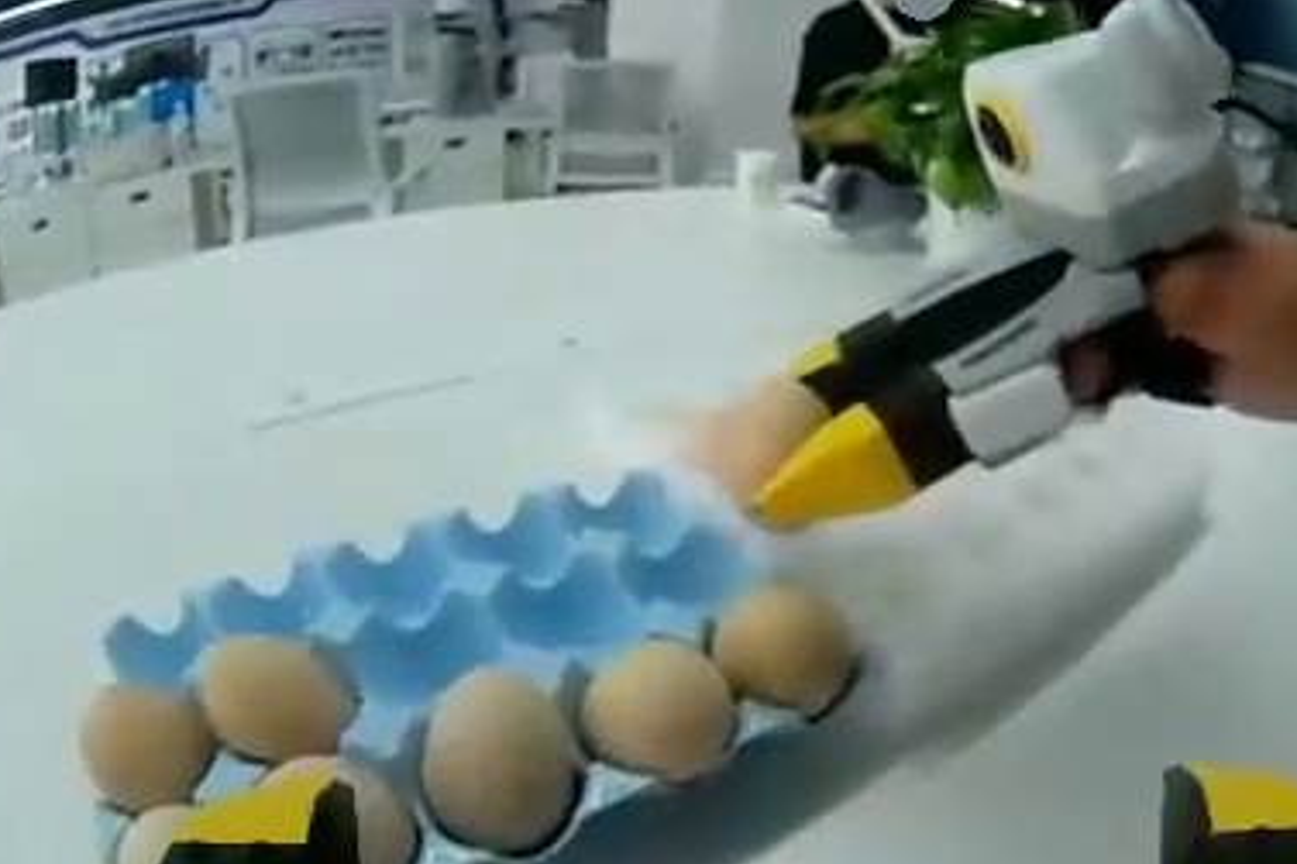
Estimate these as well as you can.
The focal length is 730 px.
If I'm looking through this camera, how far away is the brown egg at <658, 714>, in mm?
176 mm
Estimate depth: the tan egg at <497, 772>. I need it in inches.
6.1 in
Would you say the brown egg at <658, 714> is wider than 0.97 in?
yes
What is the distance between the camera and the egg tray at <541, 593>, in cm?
24.1 cm
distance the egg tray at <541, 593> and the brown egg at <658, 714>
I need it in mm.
83 mm
